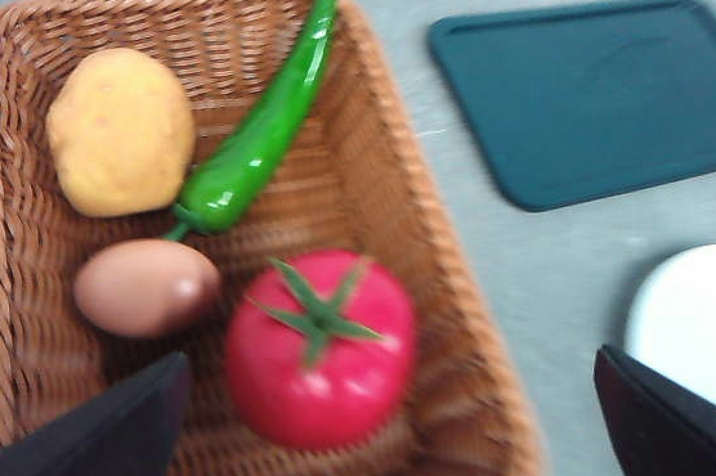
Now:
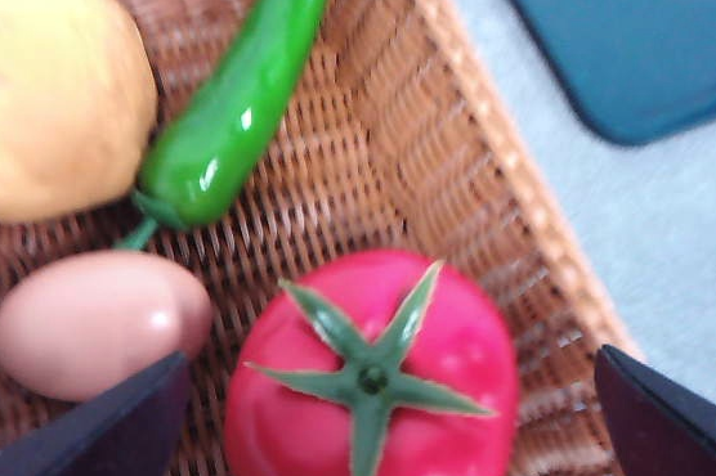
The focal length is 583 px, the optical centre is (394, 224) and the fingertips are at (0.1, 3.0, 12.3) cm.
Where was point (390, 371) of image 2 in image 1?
[332, 317]
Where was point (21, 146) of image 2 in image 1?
[111, 165]
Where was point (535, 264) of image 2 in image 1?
[437, 273]
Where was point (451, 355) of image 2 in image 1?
[371, 313]
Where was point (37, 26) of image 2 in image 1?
[129, 91]
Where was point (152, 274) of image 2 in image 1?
[185, 255]
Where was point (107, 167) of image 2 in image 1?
[161, 185]
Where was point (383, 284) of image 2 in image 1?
[333, 268]
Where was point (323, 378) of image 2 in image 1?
[291, 316]
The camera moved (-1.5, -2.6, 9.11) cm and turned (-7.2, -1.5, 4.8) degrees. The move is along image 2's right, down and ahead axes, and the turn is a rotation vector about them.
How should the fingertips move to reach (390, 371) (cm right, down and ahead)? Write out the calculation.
In image 1: (332, 317)
Lens distortion: small
Without the rotation = (332, 317) rotated by (7.2, 1.5, -4.8) degrees = (353, 247)
Parallax in y = 247 - 371 = -124 px
Pixels from centre = 247 - 224 = 23 px
Depth = (focal length · move down - pixels from centre · move ahead) / parallax = (583 · (-2.6) - 23 · 9.11) / (-124) = (-1515.8 - 209.53) / (-124) = -1725.33 / (-124) = 13.9 cm
Right of the camera = (x - centre x) · depth / focal length = (390 - 394) · 13.9 / 583 = -0.1 cm
Down from the camera = (y - centre y) · depth / focal length = (371 - 224) · 13.9 / 583 = 3.5 cm
From the fingertips = (right, down, depth) - fingertips = (-0.1, 3.5, 13.9) - (0.1, 3.0, 12.3) = (-0.2, 0.5, 1.6) cm
Is that point where the fingertips would close? maybe
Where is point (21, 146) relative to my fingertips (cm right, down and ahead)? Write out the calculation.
In image 1: (111, 165)
Lens distortion: small
Without the rotation = (111, 165) rotated by (7.2, 1.5, -4.8) degrees = (118, 115)
Parallax in x = 118 - 21 = 97 px
Pixels from centre = 118 - 394 = -276 px
Depth = (focal length · move right - pixels from centre · move ahead) / parallax = (583 · (-1.5) - (-276) · 9.11) / 97 = (-874.5 - (-2514.36)) / 97 = 1639.86 / 97 = 16.9 cm
Right of the camera = (x - centre x) · depth / focal length = (21 - 394) · 16.9 / 583 = -10.8 cm
Down from the camera = (y - centre y) · depth / focal length = (146 - 224) · 16.9 / 583 = -2.3 cm
From the fingertips = (right, down, depth) - fingertips = (-10.8, -2.3, 16.9) - (0.1, 3.0, 12.3) = (-10.9, -5.3, 4.6) cm
Is that point where the fingertips would close? no
